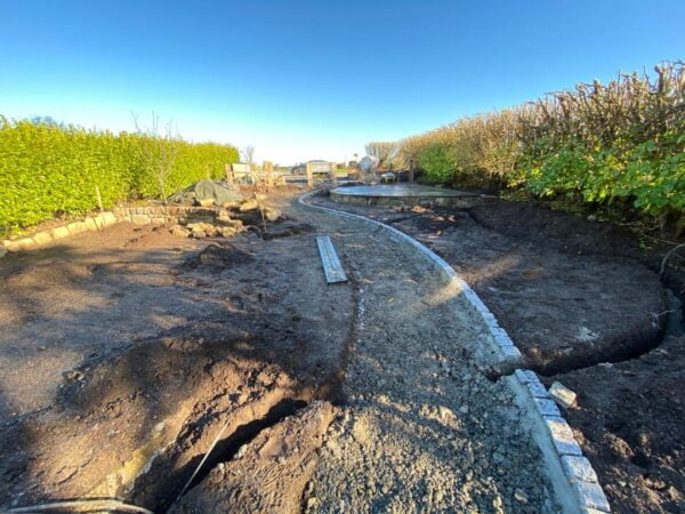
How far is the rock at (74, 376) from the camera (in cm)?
222.4
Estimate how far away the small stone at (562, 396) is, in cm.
195.5
